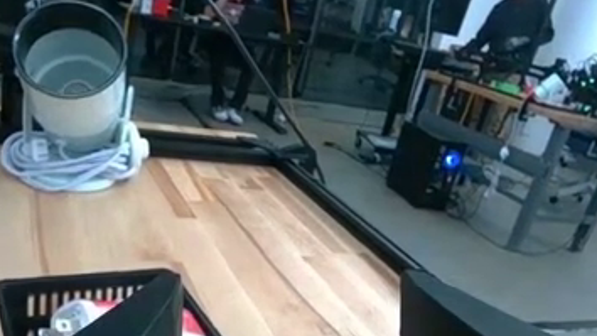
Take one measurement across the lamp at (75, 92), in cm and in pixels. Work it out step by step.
Physical size ≈ 20.0 cm
Edges: (75, 0), (75, 189)
Size in pixels = 189 − 0 = 189 px
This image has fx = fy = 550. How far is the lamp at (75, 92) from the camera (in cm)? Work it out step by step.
Depth = focal length × physical size / size in pixels = 550 × 20.0 / 189 = 58.2 cm
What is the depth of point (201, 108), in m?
4.230
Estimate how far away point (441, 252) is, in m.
2.769
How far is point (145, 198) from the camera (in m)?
0.631
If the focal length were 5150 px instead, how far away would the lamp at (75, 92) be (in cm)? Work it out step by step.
Depth = focal length × physical size / size in pixels = 5150 × 20.0 / 189 = 545.0 cm
